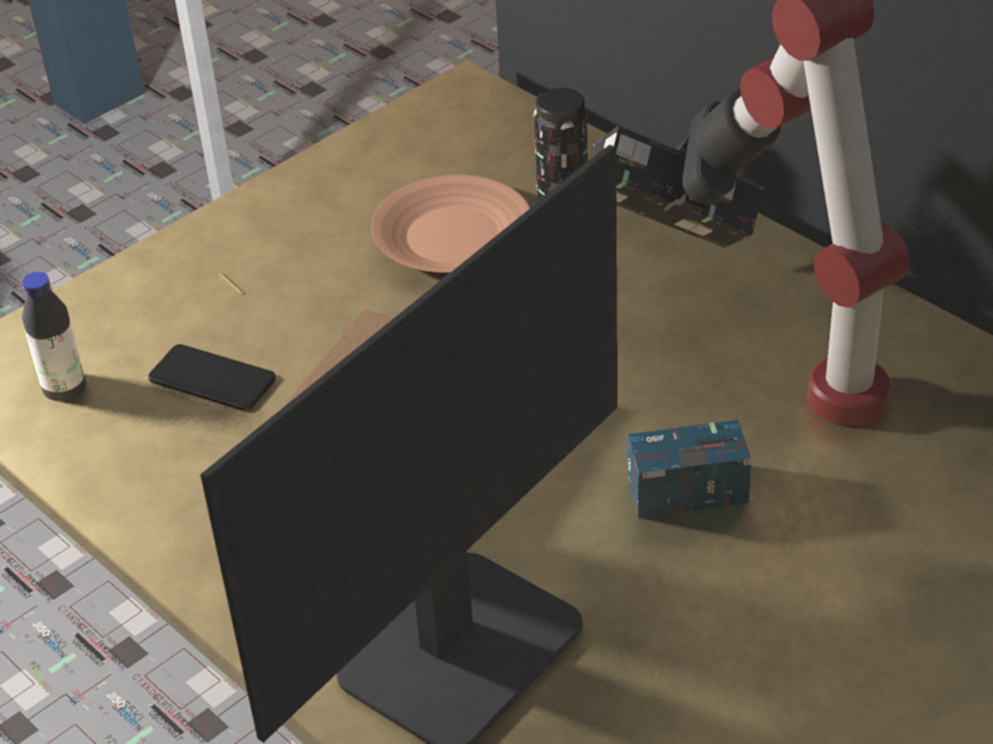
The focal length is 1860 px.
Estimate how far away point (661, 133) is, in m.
2.60
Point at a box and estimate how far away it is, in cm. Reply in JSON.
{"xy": [688, 468], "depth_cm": 197.7}
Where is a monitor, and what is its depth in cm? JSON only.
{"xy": [425, 483], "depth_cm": 169.2}
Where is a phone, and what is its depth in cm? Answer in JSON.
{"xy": [212, 377], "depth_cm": 221.1}
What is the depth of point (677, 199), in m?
2.21
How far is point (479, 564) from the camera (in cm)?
196.4
